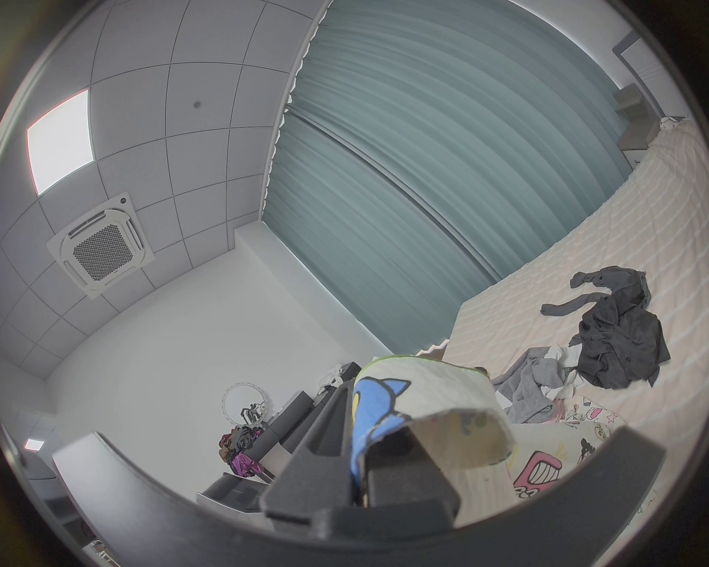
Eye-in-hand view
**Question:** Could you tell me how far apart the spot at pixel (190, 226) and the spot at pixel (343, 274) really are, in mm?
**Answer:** ~1925 millimeters

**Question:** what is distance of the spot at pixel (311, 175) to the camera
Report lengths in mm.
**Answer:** Roughly 1770 millimeters from the viewpoint.

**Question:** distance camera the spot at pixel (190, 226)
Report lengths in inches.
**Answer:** Depth: 68 inches.

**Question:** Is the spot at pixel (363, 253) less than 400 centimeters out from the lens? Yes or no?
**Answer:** yes

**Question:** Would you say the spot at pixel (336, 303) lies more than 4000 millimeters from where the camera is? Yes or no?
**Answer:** no

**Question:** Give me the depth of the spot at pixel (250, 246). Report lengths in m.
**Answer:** Maybe 2.37 meters.

